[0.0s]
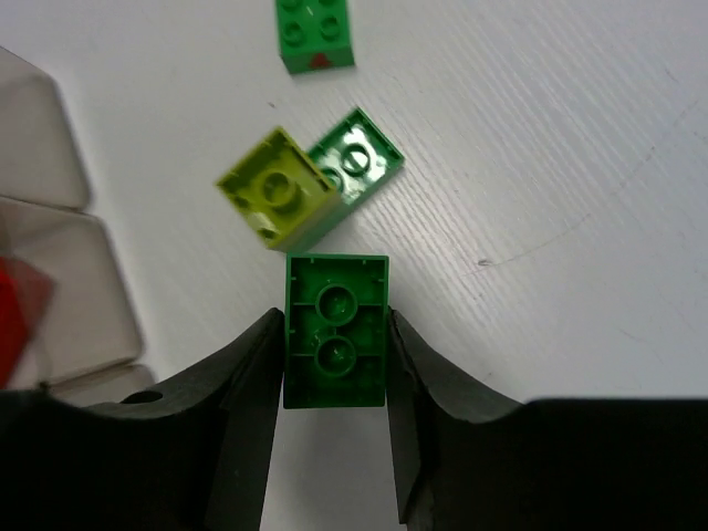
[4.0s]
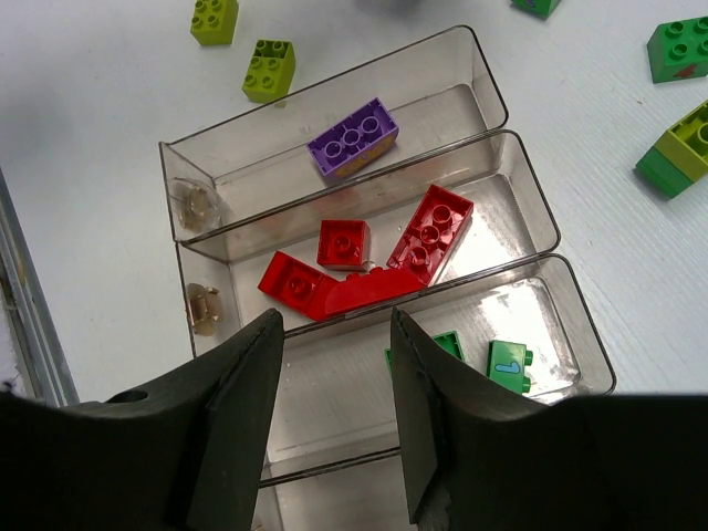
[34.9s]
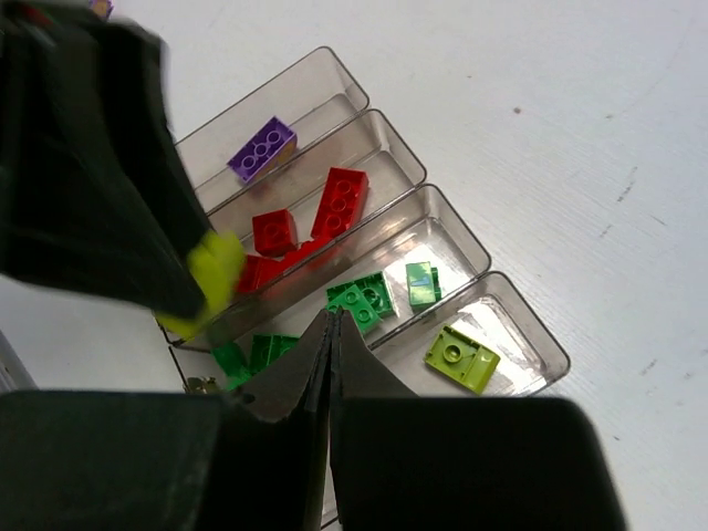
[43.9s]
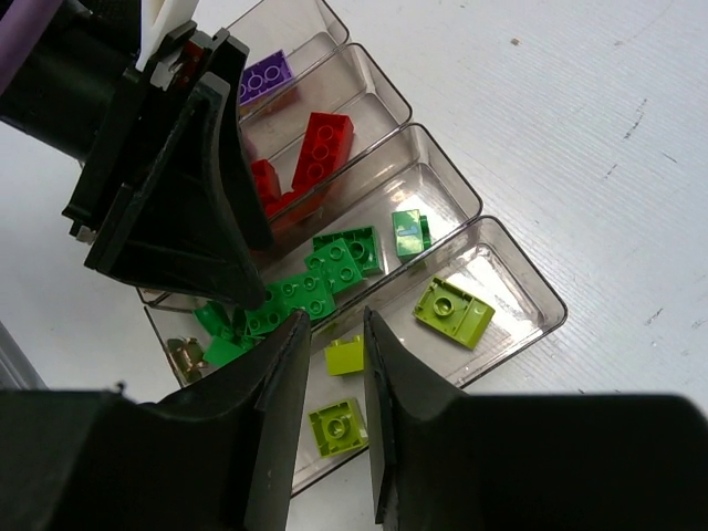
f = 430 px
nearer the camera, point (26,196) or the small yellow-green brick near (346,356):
The small yellow-green brick near (346,356)
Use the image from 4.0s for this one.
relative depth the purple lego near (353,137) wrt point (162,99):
-7 centimeters
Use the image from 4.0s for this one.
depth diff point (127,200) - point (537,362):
11 centimeters
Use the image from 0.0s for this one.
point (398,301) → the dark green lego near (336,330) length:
8 centimeters
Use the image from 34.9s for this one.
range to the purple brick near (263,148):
40 centimeters
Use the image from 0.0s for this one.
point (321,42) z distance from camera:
19 centimeters
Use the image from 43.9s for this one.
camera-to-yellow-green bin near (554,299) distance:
25 centimeters
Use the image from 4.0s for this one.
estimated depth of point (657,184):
28 centimeters
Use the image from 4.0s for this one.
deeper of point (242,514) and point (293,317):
Point (293,317)
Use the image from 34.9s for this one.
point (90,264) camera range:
18 centimeters
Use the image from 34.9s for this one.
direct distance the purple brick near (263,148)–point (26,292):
29 centimeters
